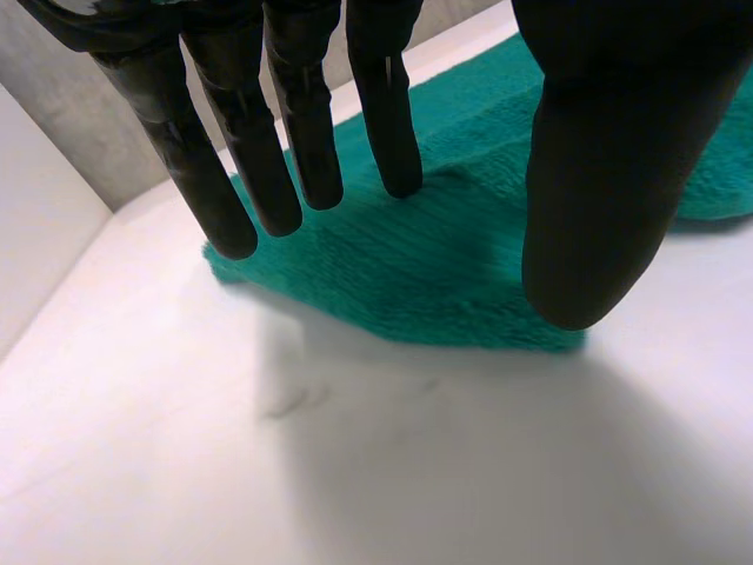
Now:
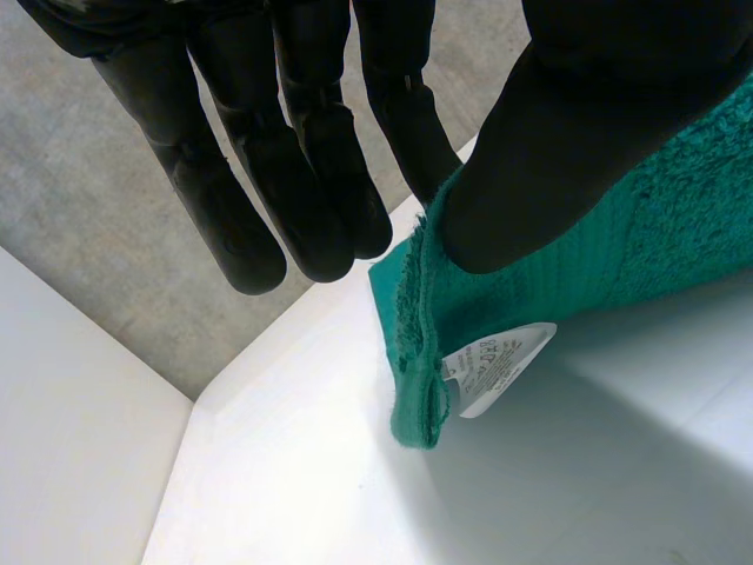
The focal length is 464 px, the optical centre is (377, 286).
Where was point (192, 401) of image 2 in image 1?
[112, 212]
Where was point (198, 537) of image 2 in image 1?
[81, 311]
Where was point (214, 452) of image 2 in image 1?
[117, 253]
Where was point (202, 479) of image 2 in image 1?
[99, 271]
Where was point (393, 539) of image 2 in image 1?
[230, 320]
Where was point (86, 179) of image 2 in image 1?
out of view
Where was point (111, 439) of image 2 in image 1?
[15, 217]
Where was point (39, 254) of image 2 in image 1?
out of view
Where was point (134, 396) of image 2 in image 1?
[49, 186]
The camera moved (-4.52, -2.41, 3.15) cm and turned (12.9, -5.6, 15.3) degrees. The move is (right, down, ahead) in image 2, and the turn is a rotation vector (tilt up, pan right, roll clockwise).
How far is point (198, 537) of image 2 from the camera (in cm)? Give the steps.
In image 1: (81, 311)
Lens distortion: small
Without the rotation = (81, 311) rotated by (-12.9, 5.6, -15.3) degrees = (157, 486)
Shift in y = 486 - 537 = -51 px
Pixels from centre = 486 - 286 = 200 px
Depth = (focal length · move down - pixels from centre · move ahead) / shift = (464 · (-2.41) - 200 · 3.15) / (-51) = (-1118.24 - 630) / (-51) = -1748.24 / (-51) = 34.3 cm
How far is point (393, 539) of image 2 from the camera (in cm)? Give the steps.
In image 1: (230, 320)
Lens distortion: small
Without the rotation = (230, 320) rotated by (-12.9, 5.6, -15.3) degrees = (301, 459)
Shift in x = 301 - 393 = -92 px
Pixels from centre = 301 - 377 = -76 px
Depth = (focal length · move right - pixels from centre · move ahead) / shift = (464 · (-4.52) - (-76) · 3.15) / (-92) = (-2097.28 - (-239.4)) / (-92) = -1857.88 / (-92) = 20.2 cm
